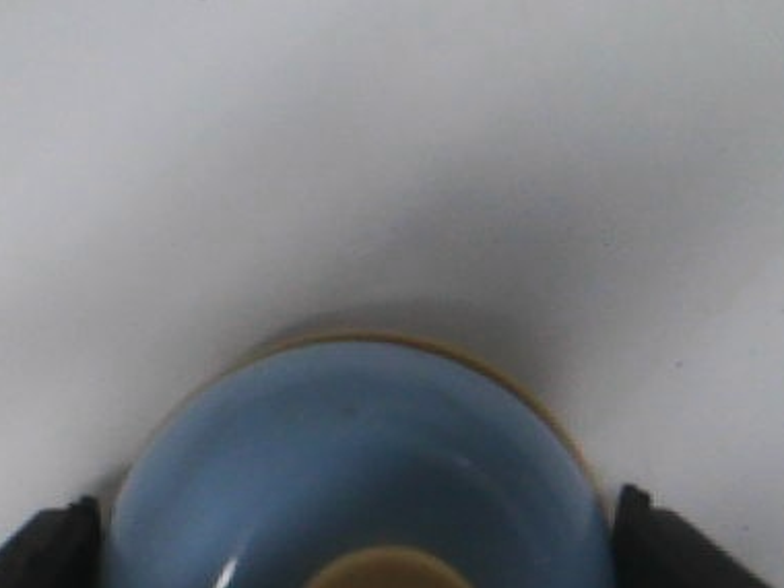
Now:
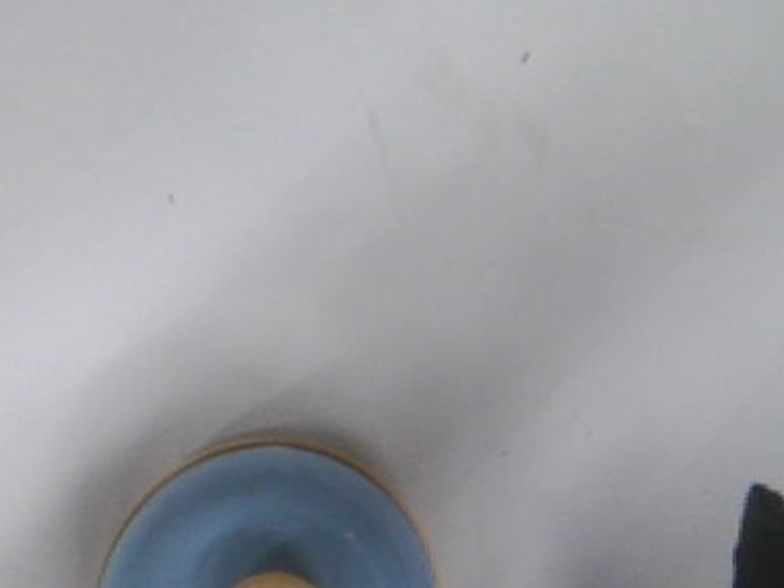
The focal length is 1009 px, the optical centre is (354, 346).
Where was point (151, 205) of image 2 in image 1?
[174, 4]
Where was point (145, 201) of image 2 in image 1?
out of view
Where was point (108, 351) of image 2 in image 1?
[114, 216]
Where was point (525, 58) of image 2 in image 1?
out of view
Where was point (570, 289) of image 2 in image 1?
[773, 136]
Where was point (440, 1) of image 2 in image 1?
out of view
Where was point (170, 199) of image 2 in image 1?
out of view
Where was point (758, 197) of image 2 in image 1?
out of view
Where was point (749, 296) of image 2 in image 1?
out of view
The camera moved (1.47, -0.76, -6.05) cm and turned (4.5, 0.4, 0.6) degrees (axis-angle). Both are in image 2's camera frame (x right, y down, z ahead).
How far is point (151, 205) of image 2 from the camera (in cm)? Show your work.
Match in image 1: (174, 4)
Lens distortion: small
Without the rotation = (174, 4) rotated by (-4.5, -0.4, -0.6) degrees = (168, 92)
Parallax in y = 92 - 205 = -113 px
Pixels from centre = 92 - 346 = -254 px
Depth = (focal length * move down - pixels from centre * move ahead) / parallax = (1009 * (-0.76) - (-254) * (-6.05)) / (-113) = (-766.84 - 1536.7) / (-113) = -2303.54 / (-113) = 20.4 cm
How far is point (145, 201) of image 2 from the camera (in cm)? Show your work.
Match in image 1: out of view, so can't triangulate
Estimated depth: about 20.5 cm
